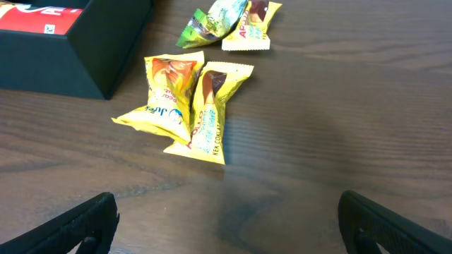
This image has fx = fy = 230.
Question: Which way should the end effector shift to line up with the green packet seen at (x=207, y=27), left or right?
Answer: Left.

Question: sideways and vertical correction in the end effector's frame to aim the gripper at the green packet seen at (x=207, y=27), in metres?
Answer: Left: 0.019 m, then up: 0.065 m.

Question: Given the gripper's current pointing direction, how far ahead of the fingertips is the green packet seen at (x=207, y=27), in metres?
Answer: 0.208 m.

